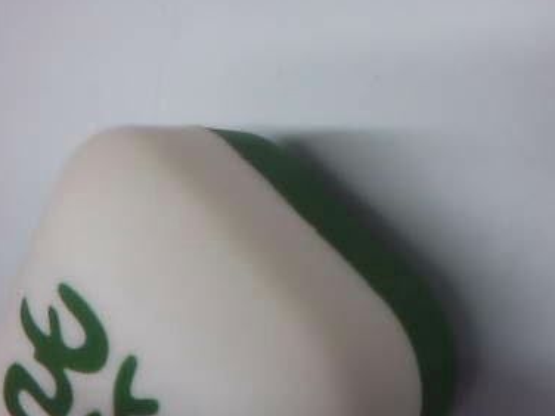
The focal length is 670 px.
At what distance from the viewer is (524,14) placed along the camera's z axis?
0.138 m

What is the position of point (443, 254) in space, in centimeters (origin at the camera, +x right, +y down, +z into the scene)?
(3.9, 1.1, 15.3)

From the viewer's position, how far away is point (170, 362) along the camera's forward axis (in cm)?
11.5

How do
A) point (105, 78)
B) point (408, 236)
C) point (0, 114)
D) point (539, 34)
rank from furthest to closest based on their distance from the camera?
1. point (0, 114)
2. point (105, 78)
3. point (408, 236)
4. point (539, 34)

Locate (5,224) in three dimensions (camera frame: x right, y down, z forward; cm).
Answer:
(-10.7, 0.7, 27.6)

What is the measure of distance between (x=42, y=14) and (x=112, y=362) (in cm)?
17.1

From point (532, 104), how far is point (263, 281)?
70 mm

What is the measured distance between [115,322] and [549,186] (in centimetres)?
9.0

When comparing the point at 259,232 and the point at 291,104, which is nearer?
the point at 259,232

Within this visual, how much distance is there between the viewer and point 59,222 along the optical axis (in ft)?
0.438

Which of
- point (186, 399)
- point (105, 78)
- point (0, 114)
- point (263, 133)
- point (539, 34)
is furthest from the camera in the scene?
point (0, 114)

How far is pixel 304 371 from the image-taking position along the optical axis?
0.353 ft

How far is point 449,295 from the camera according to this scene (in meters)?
0.153

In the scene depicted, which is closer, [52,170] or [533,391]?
[533,391]

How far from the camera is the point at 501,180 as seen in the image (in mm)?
144

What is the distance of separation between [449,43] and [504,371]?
7.5 cm

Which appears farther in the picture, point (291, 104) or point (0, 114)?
point (0, 114)

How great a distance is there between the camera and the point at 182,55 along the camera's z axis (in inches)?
8.10

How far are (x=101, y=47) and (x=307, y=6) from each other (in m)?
0.087

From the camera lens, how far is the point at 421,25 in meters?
0.154

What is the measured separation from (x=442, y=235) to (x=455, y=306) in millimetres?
17

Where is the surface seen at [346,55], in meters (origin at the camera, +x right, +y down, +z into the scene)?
(0.017, -0.038, 0.168)

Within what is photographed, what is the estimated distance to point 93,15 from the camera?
23.2cm
